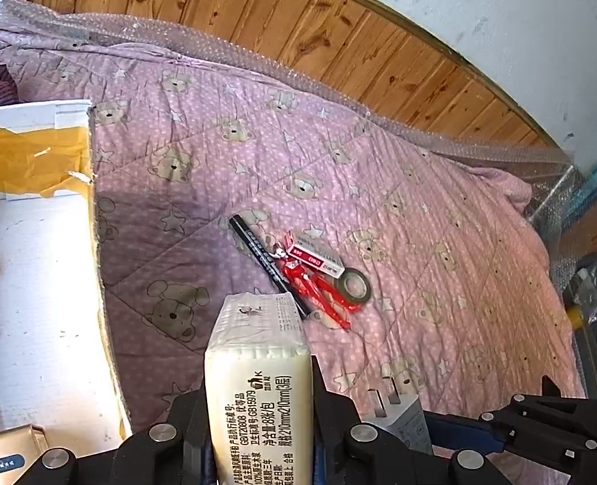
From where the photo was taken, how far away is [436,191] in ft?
2.258

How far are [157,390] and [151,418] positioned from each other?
2.5cm

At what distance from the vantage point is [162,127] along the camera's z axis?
43.2 centimetres

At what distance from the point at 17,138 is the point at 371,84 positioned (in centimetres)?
60.9

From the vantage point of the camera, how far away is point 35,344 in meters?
0.230

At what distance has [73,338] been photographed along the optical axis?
0.250 metres

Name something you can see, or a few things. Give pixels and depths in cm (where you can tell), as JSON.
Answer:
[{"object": "box", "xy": [86, 205]}, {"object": "bed", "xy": [407, 205], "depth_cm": 60.1}, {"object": "marker", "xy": [262, 260], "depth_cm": 38.3}, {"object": "red-and-white packet", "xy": [314, 254], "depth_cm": 39.4}, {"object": "small gold case", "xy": [9, 464], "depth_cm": 13.9}]

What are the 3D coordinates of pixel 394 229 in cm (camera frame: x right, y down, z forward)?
(15.0, -2.2, 54.1)

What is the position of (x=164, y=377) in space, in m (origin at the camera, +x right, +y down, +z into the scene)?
(-0.113, 0.114, 0.271)

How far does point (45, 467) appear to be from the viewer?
0.052m

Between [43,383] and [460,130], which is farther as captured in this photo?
[460,130]

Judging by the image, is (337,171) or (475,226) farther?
(475,226)

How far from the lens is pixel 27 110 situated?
0.700ft

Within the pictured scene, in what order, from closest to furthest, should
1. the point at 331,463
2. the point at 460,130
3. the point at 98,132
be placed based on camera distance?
1. the point at 331,463
2. the point at 98,132
3. the point at 460,130

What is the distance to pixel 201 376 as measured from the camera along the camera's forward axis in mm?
289

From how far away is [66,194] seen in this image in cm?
31.1

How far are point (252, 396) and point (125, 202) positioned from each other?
336 mm

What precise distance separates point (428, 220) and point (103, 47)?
63.6cm
